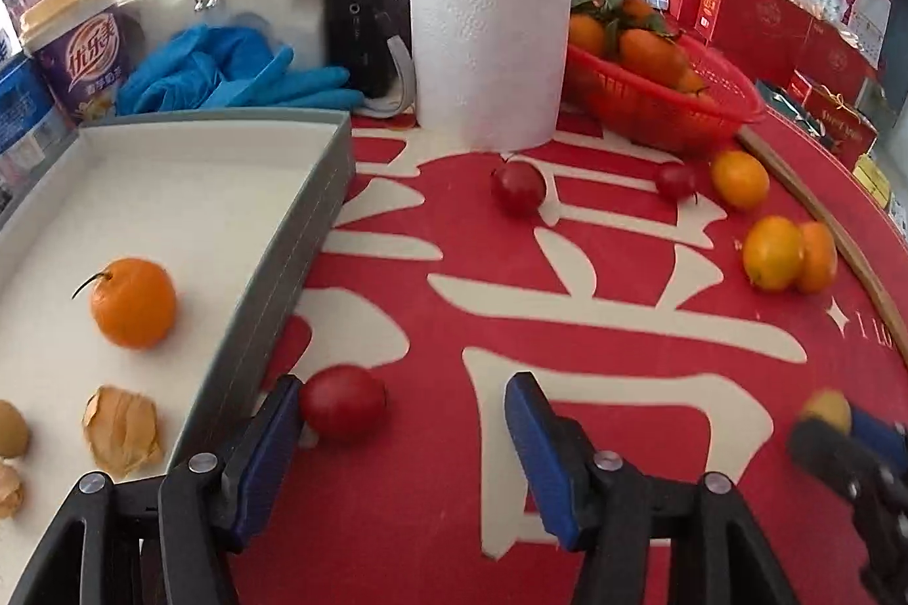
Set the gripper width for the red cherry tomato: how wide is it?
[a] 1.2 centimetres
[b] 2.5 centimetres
[b]
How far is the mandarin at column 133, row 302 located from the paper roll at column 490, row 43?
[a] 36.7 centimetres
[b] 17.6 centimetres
[b]
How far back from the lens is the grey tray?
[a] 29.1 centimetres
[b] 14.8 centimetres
[b]
